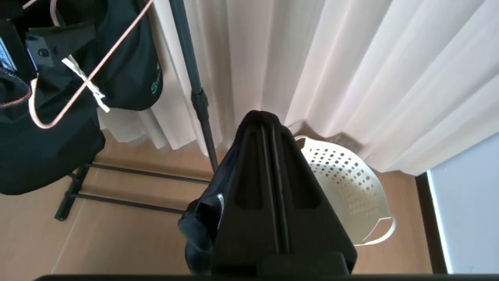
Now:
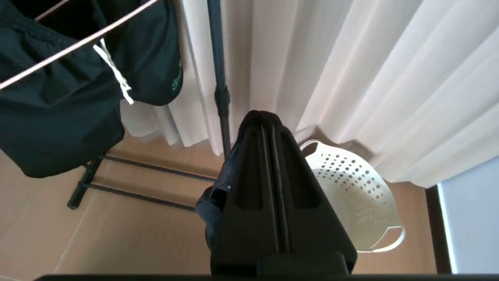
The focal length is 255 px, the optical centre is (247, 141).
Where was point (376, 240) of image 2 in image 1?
[368, 232]
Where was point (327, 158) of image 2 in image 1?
[315, 152]
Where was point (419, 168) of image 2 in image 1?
[408, 157]
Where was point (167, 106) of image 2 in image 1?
[150, 110]
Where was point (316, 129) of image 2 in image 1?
[304, 124]
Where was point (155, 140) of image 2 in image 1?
[142, 144]
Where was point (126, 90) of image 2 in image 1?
[100, 99]
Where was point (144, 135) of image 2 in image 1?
[131, 140]
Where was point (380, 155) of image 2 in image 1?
[369, 146]
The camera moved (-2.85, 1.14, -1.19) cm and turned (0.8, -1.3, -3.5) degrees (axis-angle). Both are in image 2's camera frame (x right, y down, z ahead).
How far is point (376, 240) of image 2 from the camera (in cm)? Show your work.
Match in image 1: (368, 232)
Lens distortion: small
Without the rotation = (368, 232) rotated by (-0.8, 1.3, 3.5) degrees = (370, 245)
Shift in x = 370 - 376 = -6 px, too small to triangulate
Depth ≈ 91.2 cm
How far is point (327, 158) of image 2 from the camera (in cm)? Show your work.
Match in image 1: (315, 152)
Lens distortion: small
Without the rotation = (315, 152) rotated by (-0.8, 1.3, 3.5) degrees = (320, 160)
Shift in x = 320 - 327 = -7 px, too small to triangulate
Depth ≈ 109.2 cm
